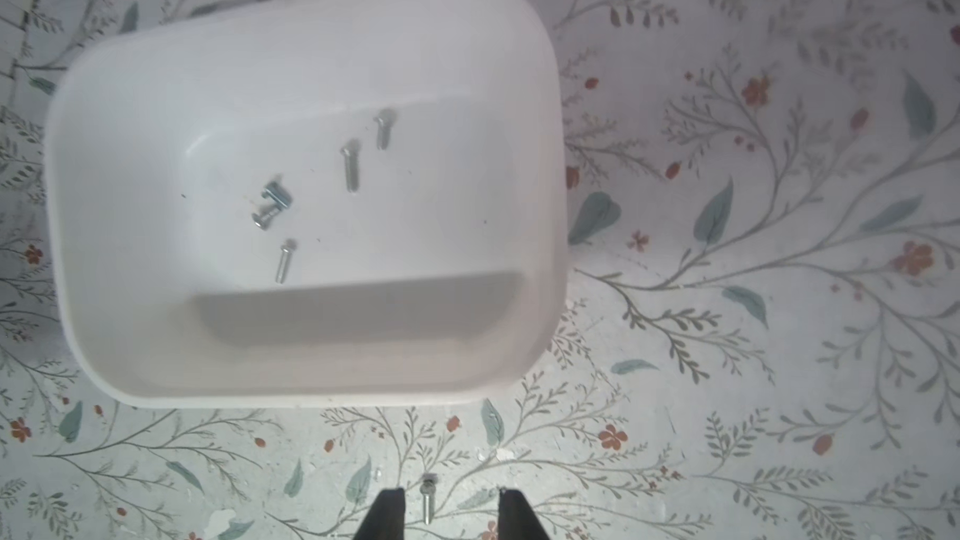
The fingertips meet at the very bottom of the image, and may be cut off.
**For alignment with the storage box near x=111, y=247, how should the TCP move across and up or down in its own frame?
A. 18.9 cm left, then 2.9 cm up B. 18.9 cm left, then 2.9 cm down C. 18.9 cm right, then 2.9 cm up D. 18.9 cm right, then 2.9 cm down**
A.

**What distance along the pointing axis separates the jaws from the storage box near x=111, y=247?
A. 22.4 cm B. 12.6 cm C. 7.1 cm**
B.

